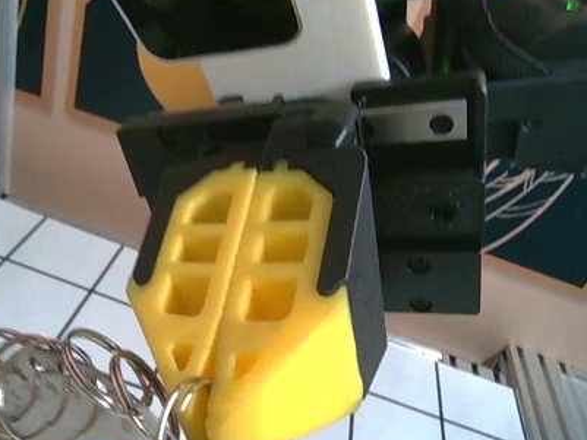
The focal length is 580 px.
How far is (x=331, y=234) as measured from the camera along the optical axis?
0.407ft

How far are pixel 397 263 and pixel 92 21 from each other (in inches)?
23.03

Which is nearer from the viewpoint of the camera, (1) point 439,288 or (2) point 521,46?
(1) point 439,288

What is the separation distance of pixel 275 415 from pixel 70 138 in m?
0.678

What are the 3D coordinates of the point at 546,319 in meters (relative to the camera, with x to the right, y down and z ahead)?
(0.320, 0.128, 0.757)

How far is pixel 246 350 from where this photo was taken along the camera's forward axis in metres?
0.113

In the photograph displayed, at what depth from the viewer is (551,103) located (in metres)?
0.211

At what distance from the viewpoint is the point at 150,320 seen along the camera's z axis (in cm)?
12.2

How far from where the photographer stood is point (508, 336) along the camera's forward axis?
77.7 centimetres

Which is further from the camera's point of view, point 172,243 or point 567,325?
point 567,325

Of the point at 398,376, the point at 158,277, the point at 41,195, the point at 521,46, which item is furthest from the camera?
the point at 41,195

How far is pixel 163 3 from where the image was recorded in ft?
0.446

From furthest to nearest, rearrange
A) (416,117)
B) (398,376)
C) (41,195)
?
(41,195), (398,376), (416,117)

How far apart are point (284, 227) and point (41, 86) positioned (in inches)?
25.81

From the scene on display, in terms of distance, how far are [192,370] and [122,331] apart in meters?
0.490

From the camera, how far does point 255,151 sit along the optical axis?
15.0cm

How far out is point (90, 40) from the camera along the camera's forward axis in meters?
0.655

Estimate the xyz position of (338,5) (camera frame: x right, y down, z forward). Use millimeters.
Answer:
(11, -53, 151)

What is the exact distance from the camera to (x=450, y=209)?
0.164 meters

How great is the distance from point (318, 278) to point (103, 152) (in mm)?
658

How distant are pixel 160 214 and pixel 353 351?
0.189 ft

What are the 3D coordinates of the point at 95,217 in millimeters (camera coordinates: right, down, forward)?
(-267, -4, 764)

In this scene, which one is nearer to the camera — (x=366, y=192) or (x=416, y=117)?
(x=366, y=192)
